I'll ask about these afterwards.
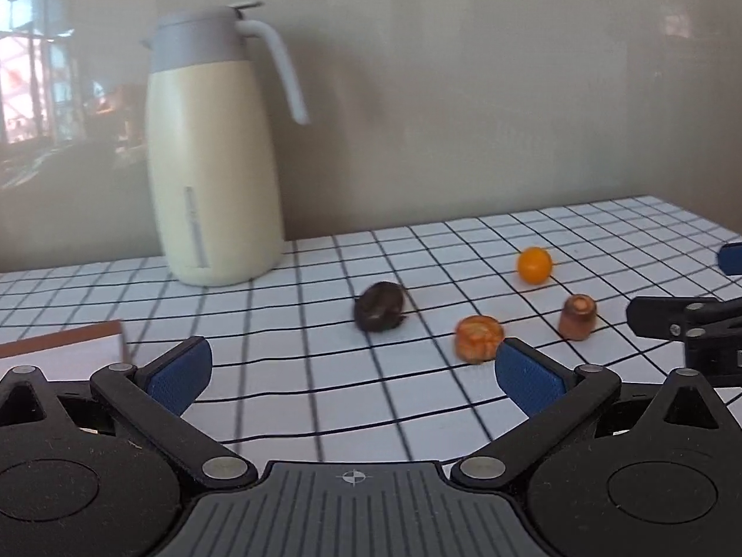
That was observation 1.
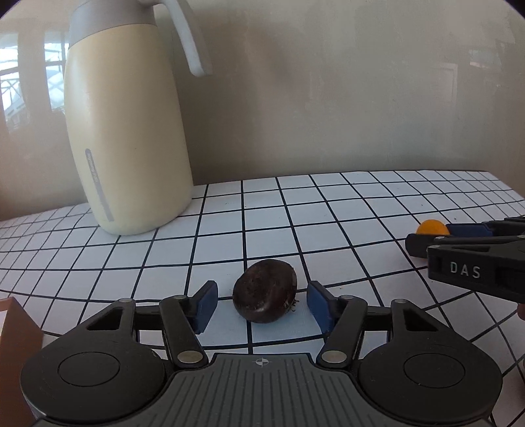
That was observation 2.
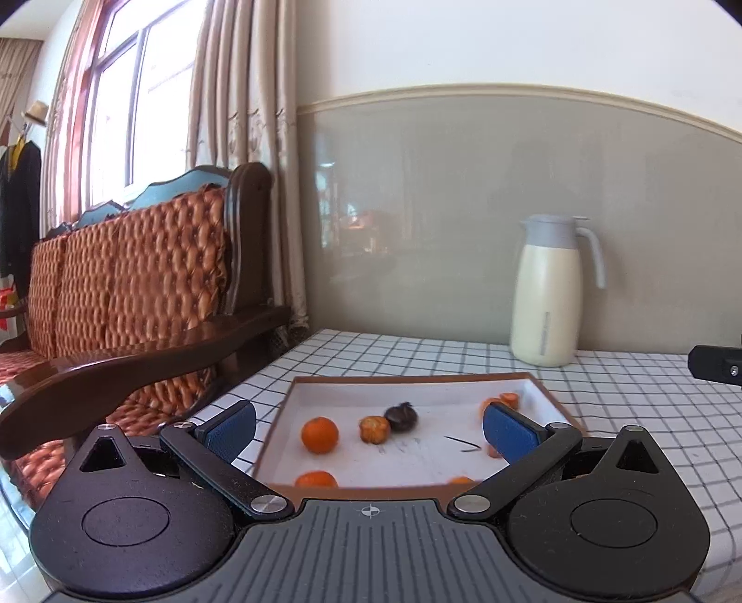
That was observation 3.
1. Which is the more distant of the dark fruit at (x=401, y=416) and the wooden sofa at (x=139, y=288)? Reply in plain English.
When the dark fruit at (x=401, y=416) and the wooden sofa at (x=139, y=288) are compared by camera distance, the farther is the wooden sofa.
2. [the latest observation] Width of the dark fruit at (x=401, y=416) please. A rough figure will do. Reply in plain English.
To fit around the dark fruit at (x=401, y=416), the fingers should spread 3 centimeters.
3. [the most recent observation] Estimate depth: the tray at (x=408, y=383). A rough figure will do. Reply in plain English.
The tray at (x=408, y=383) appears at a camera distance of 45 centimeters.
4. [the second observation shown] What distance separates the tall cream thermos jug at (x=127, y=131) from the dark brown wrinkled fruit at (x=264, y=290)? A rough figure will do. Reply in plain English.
distance from the tall cream thermos jug at (x=127, y=131) to the dark brown wrinkled fruit at (x=264, y=290) is roughly 18 centimeters
